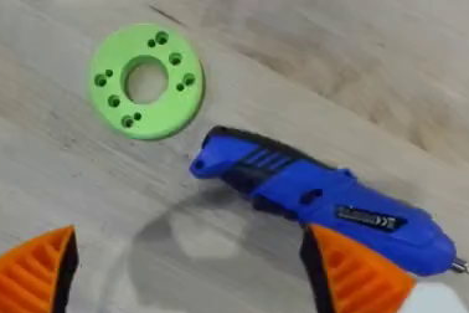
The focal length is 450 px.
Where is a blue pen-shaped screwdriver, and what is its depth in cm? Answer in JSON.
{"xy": [321, 215], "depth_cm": 32.5}
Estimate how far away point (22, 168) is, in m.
0.38
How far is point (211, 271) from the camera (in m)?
0.38
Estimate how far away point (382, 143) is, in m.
0.36
